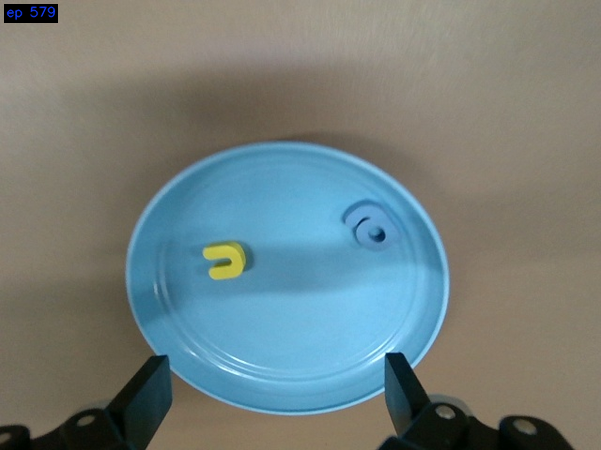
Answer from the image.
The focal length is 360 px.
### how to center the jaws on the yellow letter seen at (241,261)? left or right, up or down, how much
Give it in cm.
left: 2.8, then up: 3.0

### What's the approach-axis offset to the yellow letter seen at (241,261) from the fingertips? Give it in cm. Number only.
7.3

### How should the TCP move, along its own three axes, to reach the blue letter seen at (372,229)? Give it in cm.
right: 5.4, then up: 5.1, then forward: 6.6

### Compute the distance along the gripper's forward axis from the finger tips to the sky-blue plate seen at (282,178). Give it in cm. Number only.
6.0

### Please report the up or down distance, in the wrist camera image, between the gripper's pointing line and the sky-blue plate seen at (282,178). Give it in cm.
up: 8.2

